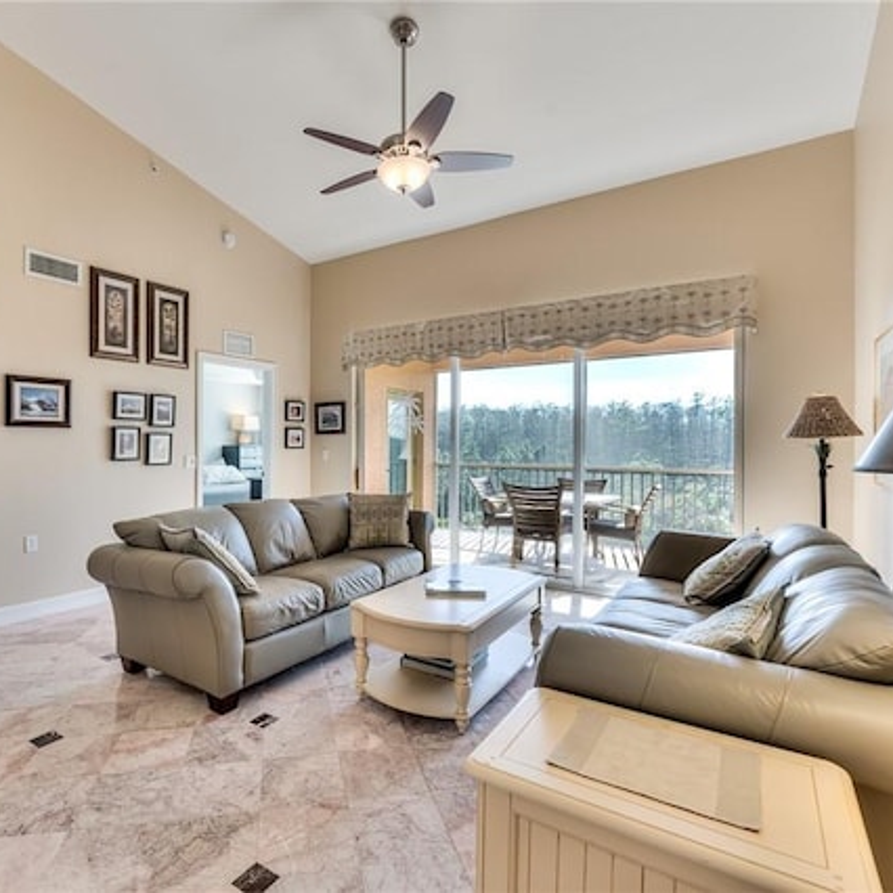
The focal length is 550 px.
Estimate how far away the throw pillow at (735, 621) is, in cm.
159.4
